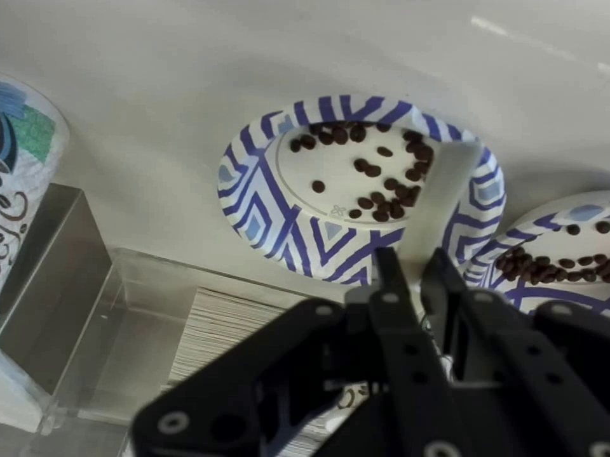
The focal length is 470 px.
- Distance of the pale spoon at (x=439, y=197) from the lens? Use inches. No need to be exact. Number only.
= 6
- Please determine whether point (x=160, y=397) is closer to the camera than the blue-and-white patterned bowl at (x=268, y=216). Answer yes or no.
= yes
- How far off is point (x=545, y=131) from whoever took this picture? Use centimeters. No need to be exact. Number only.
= 23
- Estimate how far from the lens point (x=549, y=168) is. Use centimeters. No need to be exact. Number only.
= 25
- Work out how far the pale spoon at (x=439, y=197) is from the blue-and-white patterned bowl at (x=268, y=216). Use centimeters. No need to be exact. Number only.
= 15
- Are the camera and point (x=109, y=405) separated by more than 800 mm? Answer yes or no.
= no
